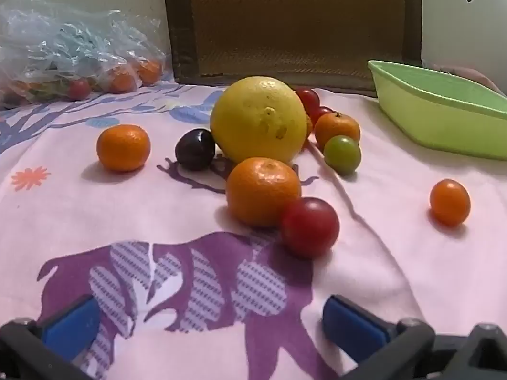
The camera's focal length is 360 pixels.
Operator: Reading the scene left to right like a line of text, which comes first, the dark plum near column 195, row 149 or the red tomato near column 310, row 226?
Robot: The dark plum.
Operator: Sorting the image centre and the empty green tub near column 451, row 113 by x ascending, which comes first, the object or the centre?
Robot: The centre.
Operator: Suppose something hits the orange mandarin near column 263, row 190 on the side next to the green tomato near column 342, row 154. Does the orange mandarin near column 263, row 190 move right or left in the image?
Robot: Left.
